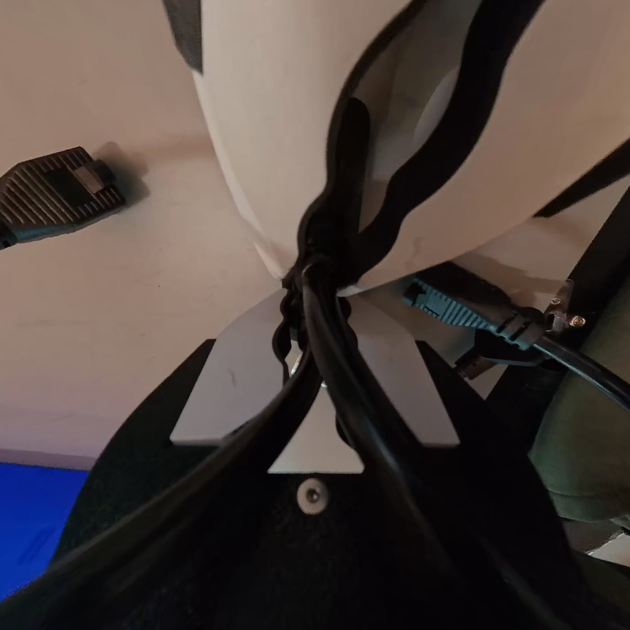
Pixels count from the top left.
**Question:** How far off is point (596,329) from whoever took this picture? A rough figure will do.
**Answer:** 20 centimeters.

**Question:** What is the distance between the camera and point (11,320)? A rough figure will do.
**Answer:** 18 centimeters.

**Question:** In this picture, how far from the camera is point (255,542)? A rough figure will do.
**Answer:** 4 centimeters.

